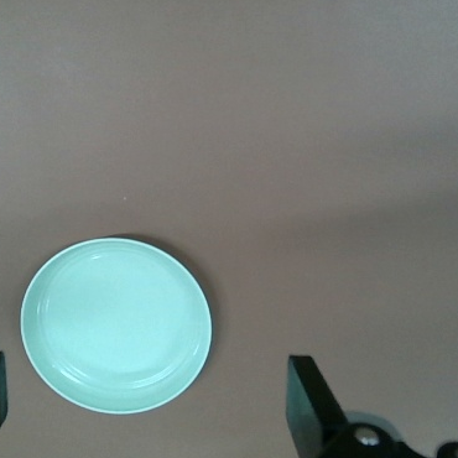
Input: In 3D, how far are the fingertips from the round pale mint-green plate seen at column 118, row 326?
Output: From the fingertips, the distance to the round pale mint-green plate comes to 0.364 m.
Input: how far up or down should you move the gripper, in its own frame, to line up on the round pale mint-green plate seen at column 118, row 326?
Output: For the arm to point straight at the round pale mint-green plate seen at column 118, row 326, its up/down shift in gripper coordinates is 0.125 m down.
